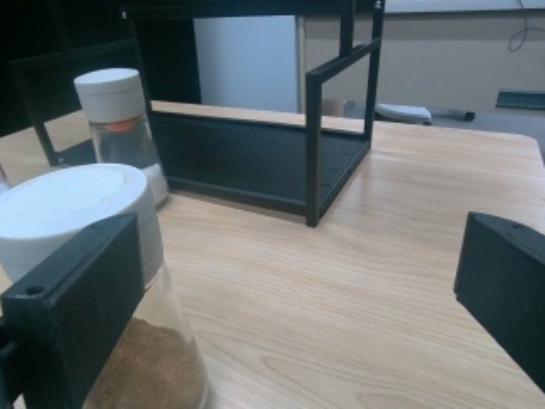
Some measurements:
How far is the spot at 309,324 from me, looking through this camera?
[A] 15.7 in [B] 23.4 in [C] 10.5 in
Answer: [C] 10.5 in
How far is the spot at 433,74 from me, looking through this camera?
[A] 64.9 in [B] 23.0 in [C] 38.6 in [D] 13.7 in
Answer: [A] 64.9 in
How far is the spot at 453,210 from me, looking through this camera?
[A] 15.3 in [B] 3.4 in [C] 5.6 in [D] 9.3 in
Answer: [A] 15.3 in
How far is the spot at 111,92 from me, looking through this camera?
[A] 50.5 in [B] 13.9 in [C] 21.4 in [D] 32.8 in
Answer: [B] 13.9 in
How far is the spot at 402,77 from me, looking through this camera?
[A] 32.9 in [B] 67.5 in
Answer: [B] 67.5 in
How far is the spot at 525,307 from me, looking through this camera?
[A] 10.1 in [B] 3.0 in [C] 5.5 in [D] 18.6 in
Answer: [B] 3.0 in
